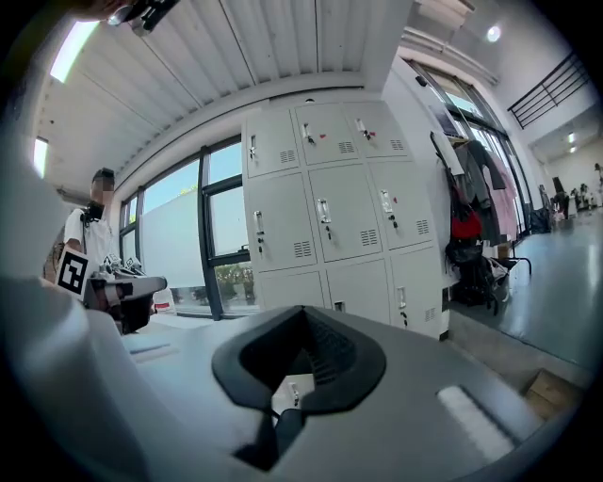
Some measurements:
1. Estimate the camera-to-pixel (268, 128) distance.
Around 25.4 inches.
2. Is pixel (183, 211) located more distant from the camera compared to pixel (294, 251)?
Yes.
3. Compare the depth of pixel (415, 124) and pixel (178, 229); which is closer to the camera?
Pixel (415, 124).
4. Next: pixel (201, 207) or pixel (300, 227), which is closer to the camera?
Pixel (300, 227).
